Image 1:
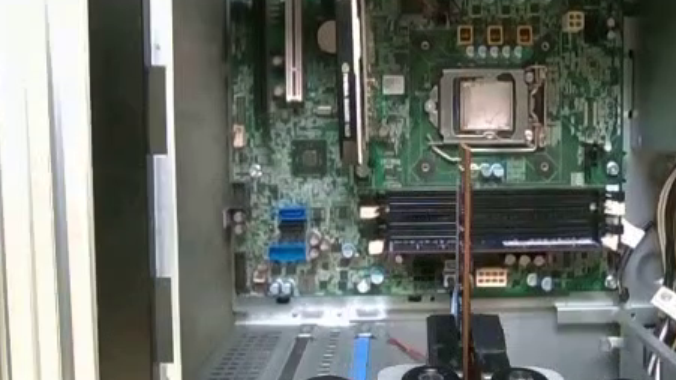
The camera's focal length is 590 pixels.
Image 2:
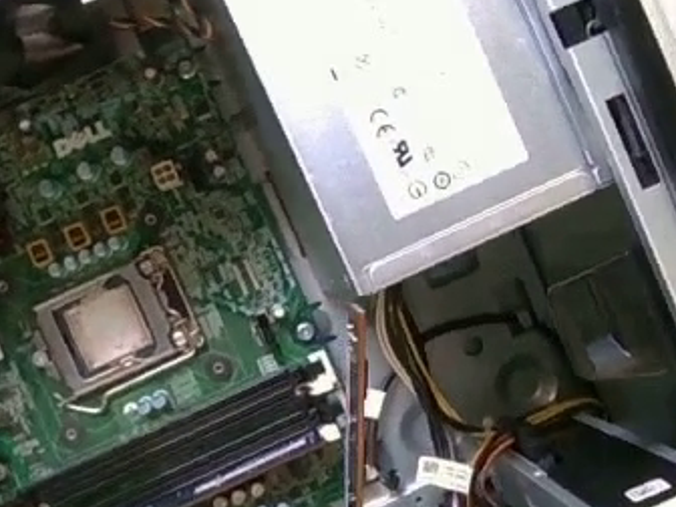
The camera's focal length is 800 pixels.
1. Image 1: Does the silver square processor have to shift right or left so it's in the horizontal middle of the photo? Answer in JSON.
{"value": "left"}
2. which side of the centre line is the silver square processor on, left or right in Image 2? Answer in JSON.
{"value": "left"}
